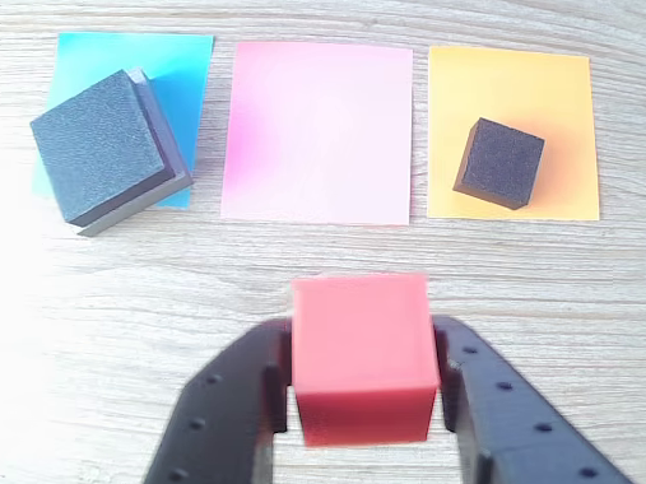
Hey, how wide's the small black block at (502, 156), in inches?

About 2.1 inches.

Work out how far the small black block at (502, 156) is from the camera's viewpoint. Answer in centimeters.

About 32.3 centimeters.

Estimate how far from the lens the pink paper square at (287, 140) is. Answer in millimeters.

About 351 millimeters.

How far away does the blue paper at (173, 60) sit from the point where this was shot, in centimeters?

About 35.2 centimeters.

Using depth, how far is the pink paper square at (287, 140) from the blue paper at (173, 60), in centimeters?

About 11.0 centimeters.

